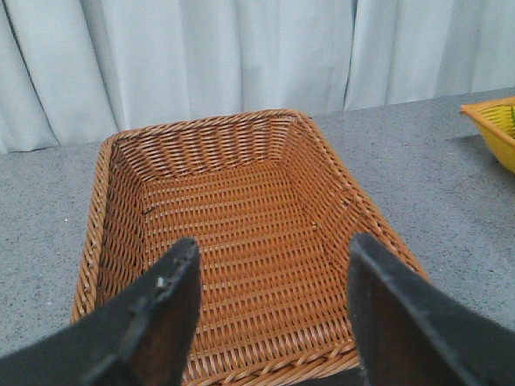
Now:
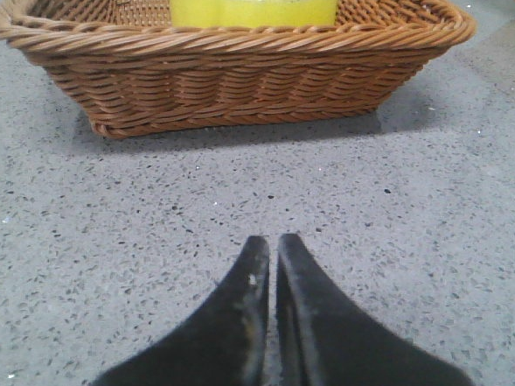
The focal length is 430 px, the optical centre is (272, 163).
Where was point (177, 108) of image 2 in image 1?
out of view
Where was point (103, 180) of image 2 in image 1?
out of view
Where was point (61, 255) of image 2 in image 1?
out of view
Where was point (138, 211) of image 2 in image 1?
out of view
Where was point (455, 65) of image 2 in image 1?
[436, 259]
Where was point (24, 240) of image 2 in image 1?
out of view
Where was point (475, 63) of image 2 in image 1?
[453, 254]
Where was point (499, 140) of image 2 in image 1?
hidden
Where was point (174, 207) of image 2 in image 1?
out of view
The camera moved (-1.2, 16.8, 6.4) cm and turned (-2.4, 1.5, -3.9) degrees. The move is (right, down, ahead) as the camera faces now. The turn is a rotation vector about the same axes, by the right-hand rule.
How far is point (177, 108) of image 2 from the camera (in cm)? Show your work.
Match in image 1: out of view, so can't triangulate
Estimated depth ≈ 21.6 cm
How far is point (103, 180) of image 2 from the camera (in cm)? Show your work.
Match in image 1: out of view, so can't triangulate
Estimated depth ≈ 21.1 cm
